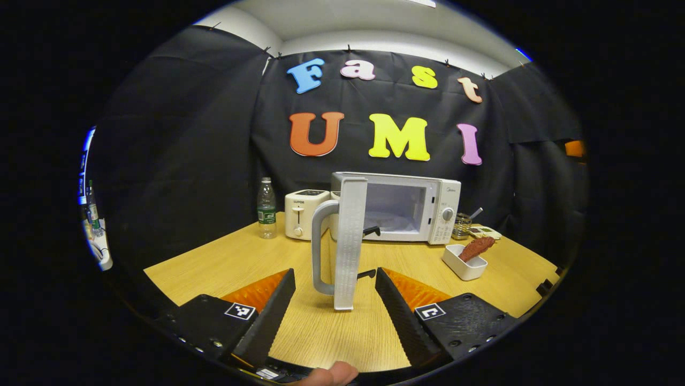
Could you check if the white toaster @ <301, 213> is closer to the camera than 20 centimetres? No.
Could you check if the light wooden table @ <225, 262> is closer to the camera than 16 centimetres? No.
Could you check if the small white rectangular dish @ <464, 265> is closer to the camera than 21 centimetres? No.
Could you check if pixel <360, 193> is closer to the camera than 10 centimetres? No.
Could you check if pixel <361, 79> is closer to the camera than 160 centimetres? Yes.
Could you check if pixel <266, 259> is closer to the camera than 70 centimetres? Yes.
